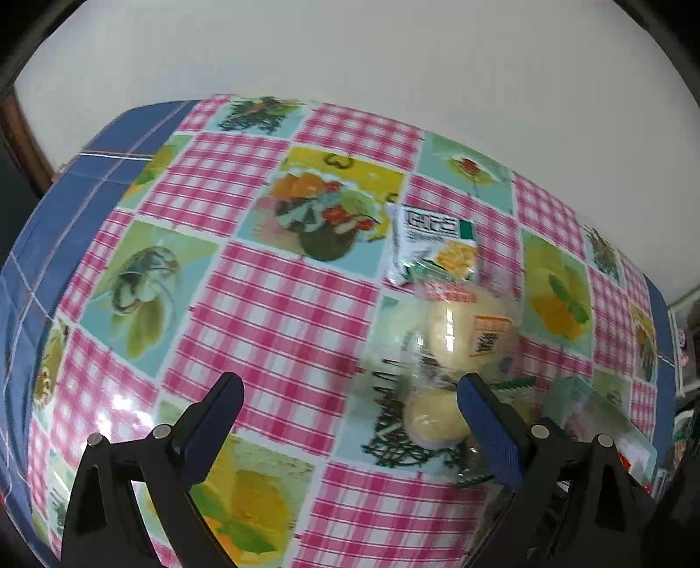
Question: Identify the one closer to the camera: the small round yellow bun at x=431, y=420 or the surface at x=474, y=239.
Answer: The small round yellow bun at x=431, y=420.

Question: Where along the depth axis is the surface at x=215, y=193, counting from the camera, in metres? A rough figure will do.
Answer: Around 0.21 metres.

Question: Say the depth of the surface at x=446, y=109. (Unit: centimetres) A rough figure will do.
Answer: Around 23 centimetres.

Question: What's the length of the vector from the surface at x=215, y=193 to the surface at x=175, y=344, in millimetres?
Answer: Around 137 millimetres.

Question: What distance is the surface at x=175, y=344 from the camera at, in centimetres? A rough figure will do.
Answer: Around 16 centimetres.

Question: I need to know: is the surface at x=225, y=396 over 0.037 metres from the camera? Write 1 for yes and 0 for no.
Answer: 1

